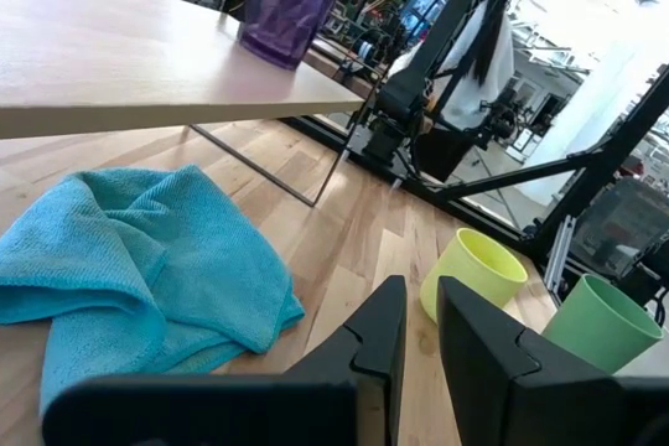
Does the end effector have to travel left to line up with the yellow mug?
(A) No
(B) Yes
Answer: (A) No
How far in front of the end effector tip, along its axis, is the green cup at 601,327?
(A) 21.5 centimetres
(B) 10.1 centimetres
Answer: (A) 21.5 centimetres
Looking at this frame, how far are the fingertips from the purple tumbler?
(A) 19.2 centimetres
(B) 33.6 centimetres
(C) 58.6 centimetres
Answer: (B) 33.6 centimetres
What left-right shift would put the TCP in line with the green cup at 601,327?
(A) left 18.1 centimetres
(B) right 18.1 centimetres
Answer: (B) right 18.1 centimetres
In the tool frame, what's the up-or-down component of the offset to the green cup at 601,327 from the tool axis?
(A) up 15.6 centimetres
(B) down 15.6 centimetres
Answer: (B) down 15.6 centimetres
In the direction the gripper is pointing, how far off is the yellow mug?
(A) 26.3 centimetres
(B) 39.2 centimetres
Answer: (A) 26.3 centimetres
